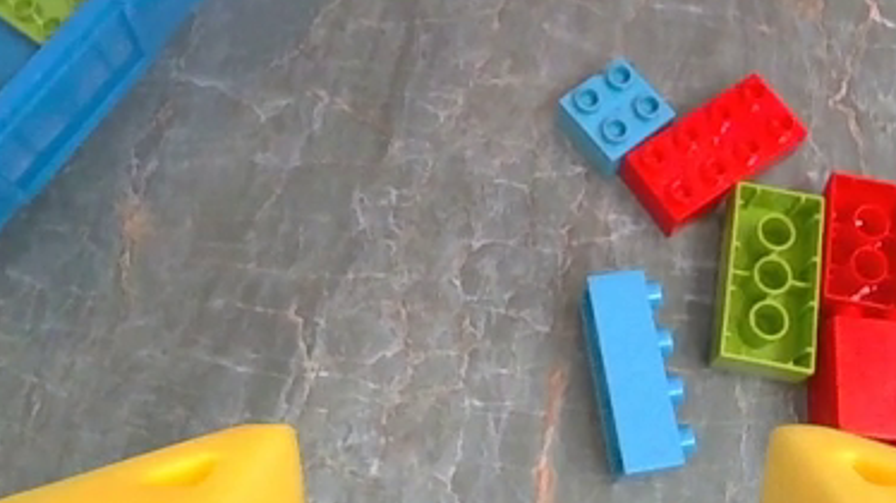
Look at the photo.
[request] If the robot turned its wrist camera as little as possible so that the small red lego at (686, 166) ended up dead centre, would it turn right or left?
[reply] right
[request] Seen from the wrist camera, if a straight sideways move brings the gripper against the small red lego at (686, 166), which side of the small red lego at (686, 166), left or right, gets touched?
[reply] left
